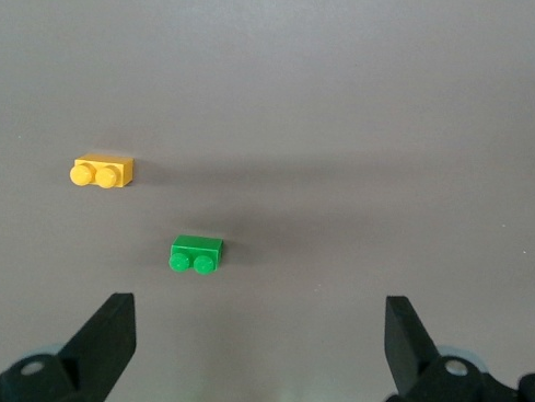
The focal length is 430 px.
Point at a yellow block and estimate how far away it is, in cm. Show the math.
Pixel: (94, 169)
Edges: (73, 168), (132, 174)
Apparent size = √((132 - 73)² + (174 - 168)²) = 59 px
Physical size ≈ 7.2 cm
Depth = focal length × physical size / apparent size = 430 × 7.2 / 59 = 52.5 cm
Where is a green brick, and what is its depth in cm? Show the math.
Pixel: (199, 253)
Edges: (171, 252), (219, 257)
Apparent size = √((219 - 171)² + (257 - 252)²) = 48 px
Physical size ≈ 6.5 cm
Depth = focal length × physical size / apparent size = 430 × 6.5 / 48 = 58.2 cm
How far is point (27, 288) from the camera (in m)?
0.609
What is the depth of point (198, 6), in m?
0.541
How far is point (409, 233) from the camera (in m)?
0.601
